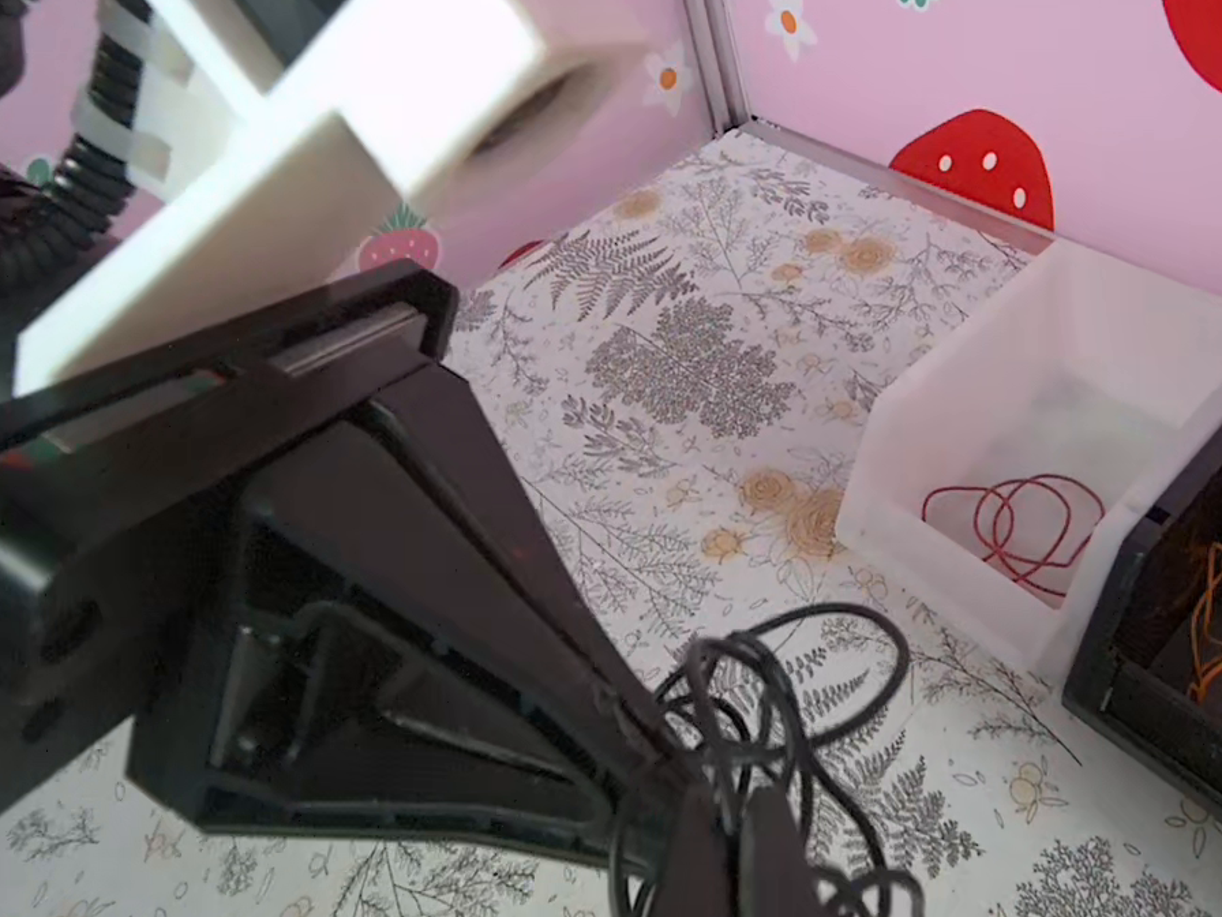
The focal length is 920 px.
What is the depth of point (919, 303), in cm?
59.2
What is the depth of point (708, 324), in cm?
62.5
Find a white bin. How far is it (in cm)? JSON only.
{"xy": [1102, 365], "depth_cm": 49.2}
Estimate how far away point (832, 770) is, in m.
0.382
